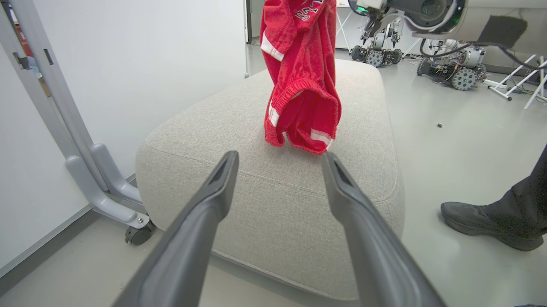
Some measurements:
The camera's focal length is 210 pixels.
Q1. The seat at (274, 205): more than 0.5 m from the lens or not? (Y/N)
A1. N.

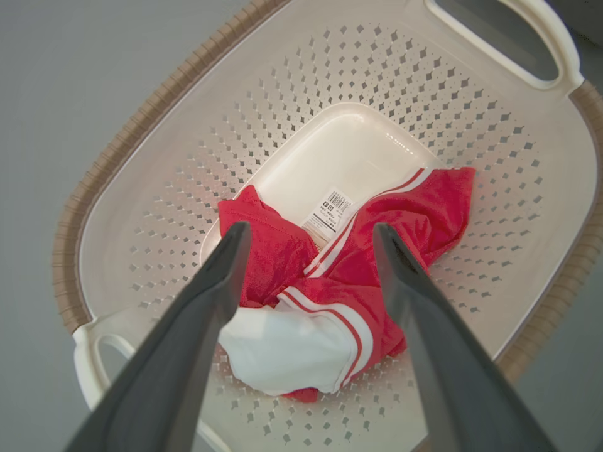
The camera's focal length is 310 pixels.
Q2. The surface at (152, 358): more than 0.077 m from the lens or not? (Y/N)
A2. N.

